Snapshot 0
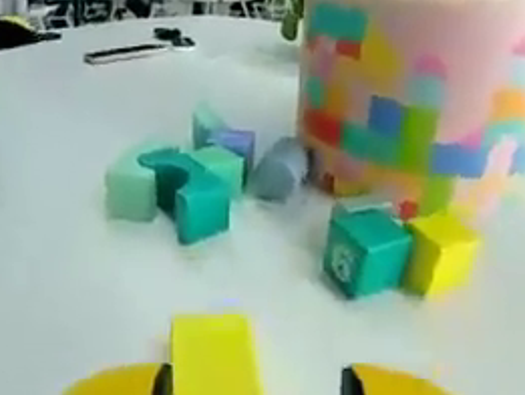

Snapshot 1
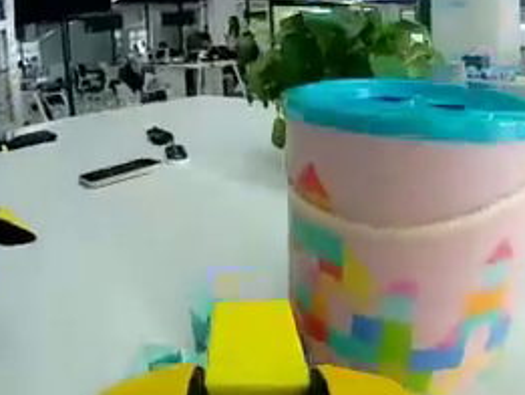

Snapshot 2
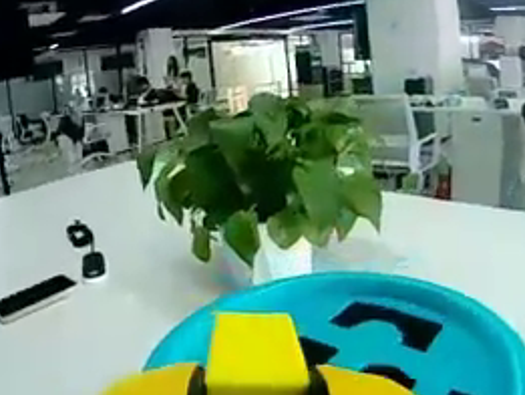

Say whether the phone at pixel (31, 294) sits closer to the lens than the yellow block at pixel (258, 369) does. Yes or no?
No

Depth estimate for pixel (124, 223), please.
Approximately 1.084 m

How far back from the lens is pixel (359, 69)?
Approximately 5.255 m

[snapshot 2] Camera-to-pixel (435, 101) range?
Approximately 2.980 m

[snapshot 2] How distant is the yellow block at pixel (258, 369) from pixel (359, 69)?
Approximately 5.563 m

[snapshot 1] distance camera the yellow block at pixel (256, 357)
Approximately 0.123 m

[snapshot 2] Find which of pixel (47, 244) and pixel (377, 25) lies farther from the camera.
Pixel (377, 25)

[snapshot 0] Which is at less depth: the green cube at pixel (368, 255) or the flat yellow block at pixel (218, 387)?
The flat yellow block

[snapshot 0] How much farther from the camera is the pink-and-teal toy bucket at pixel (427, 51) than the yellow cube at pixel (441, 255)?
Approximately 0.030 m

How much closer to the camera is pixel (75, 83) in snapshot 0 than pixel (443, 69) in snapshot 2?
3.899 m

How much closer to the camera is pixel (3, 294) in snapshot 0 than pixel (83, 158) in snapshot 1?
0.806 m

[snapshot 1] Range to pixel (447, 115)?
Approximately 0.203 m

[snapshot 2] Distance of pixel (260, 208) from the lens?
Approximately 0.557 m

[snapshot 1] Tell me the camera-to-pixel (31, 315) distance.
Approximately 0.372 m

